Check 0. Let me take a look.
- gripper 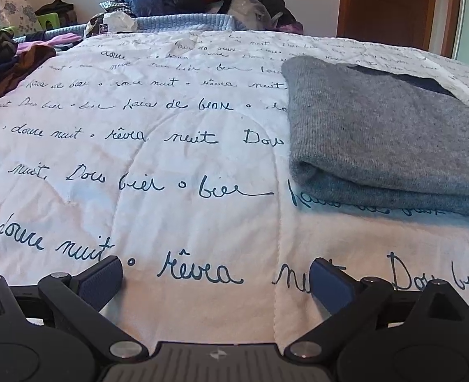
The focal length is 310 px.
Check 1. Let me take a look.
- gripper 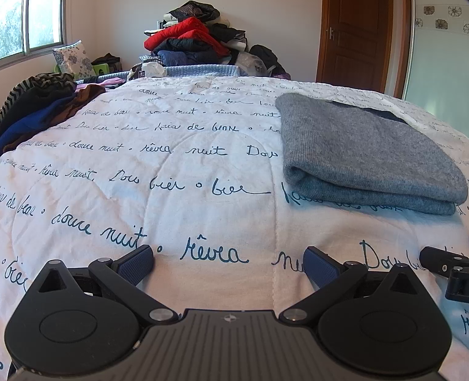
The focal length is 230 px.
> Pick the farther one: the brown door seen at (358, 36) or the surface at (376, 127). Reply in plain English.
In this photo, of the brown door seen at (358, 36) and the surface at (376, 127), the more distant one is the brown door seen at (358, 36).
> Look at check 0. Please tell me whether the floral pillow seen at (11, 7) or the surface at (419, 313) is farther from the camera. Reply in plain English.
Between the floral pillow seen at (11, 7) and the surface at (419, 313), the greater distance from the camera belongs to the floral pillow seen at (11, 7).
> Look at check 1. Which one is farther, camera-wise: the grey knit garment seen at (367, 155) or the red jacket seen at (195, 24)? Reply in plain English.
Of the grey knit garment seen at (367, 155) and the red jacket seen at (195, 24), the one farther from the camera is the red jacket.
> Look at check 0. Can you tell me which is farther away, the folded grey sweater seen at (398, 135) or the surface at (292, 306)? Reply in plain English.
In terms of distance to the camera, between the folded grey sweater seen at (398, 135) and the surface at (292, 306) the larger belongs to the folded grey sweater seen at (398, 135).
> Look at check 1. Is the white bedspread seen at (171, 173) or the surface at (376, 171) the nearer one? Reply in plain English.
In the depth comparison of the white bedspread seen at (171, 173) and the surface at (376, 171), the closer one is the surface at (376, 171).
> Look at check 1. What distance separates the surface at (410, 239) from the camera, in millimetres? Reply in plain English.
The surface at (410, 239) has a depth from the camera of 148 millimeters.
